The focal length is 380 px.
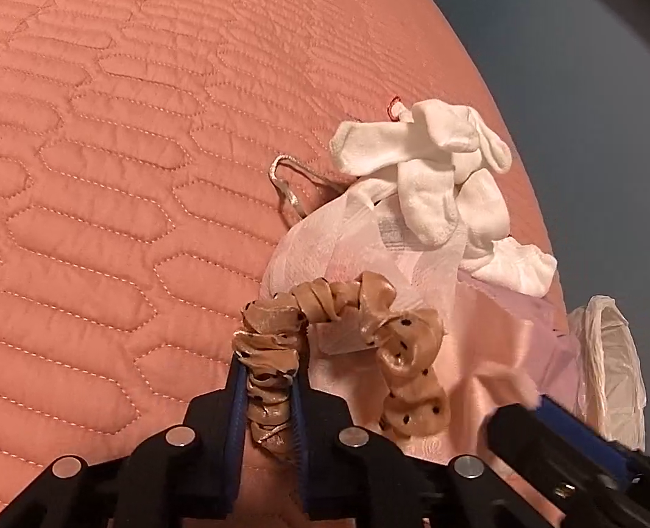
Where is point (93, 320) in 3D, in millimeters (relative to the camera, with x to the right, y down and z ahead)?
(-78, 19, 110)

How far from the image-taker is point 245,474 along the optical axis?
0.376 ft

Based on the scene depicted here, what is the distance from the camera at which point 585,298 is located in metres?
0.721

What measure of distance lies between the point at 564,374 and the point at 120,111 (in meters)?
0.234

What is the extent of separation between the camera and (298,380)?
100 millimetres

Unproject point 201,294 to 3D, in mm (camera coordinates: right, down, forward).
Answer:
(-46, 11, 135)

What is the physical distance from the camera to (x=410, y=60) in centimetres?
34.2

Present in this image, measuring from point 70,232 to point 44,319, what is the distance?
35 millimetres

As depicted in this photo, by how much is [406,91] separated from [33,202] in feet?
0.947

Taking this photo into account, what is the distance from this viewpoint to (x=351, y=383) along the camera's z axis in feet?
0.366

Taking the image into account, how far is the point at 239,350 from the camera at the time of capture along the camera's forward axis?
10.7 centimetres

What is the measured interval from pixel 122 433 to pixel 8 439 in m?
0.041

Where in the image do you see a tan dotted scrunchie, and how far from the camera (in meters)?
(342, 352), 0.107 meters

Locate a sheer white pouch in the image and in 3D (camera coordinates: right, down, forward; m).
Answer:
(324, 249), at (0.000, -0.005, 0.132)

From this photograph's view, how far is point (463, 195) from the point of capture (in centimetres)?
15.3

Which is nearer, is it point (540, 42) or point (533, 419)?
point (533, 419)

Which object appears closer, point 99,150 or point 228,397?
point 228,397

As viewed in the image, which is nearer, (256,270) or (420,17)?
(256,270)

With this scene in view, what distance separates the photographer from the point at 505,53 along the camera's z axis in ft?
3.444

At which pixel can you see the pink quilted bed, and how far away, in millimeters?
(19, 145), 116 millimeters
